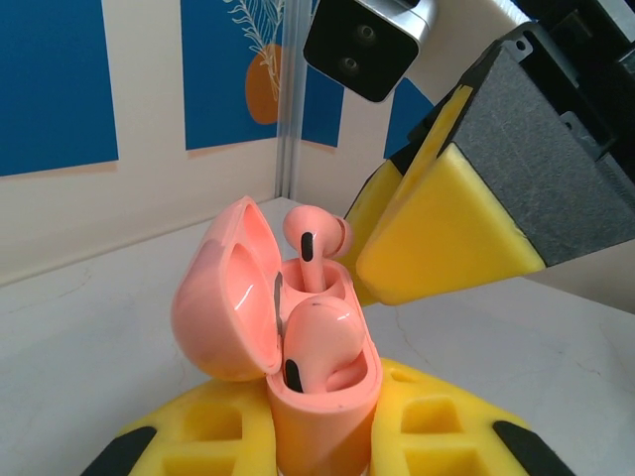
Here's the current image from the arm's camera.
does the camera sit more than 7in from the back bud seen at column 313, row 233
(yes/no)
no
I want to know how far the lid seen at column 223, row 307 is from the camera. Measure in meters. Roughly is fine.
0.06m.
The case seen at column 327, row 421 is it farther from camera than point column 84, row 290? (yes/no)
no
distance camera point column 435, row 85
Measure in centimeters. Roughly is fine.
Roughly 16cm.
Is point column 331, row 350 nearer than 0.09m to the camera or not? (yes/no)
yes
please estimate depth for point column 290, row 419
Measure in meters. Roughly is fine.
I'd say 0.07m.
